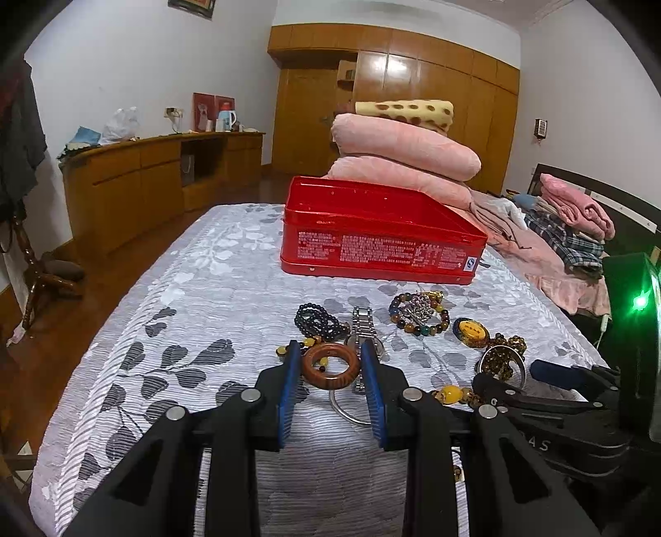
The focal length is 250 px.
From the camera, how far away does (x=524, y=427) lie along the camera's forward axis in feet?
0.271

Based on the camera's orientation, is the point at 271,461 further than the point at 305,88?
No

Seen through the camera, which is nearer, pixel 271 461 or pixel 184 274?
pixel 271 461

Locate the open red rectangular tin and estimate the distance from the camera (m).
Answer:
[382,236], 0.250 m

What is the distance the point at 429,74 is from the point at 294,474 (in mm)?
3787

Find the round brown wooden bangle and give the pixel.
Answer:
[331,367]

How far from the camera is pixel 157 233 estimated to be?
4.514 feet

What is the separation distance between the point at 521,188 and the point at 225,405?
3501mm

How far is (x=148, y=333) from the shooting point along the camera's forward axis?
16.0 cm

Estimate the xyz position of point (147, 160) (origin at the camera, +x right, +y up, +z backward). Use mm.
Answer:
(-1128, 748, -1125)

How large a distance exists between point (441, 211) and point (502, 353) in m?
0.278

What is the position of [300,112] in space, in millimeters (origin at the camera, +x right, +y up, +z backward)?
(-461, 2610, -3277)

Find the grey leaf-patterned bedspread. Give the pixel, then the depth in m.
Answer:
(186, 298), 0.205 m

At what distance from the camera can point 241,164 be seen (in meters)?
2.255

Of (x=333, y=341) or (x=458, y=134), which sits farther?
(x=458, y=134)

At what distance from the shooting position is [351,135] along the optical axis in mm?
905

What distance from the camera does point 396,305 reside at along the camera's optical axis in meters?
0.232

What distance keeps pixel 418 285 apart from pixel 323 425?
198 millimetres

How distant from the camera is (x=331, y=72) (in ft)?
9.343

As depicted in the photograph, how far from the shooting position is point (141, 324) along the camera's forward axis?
0.165 meters
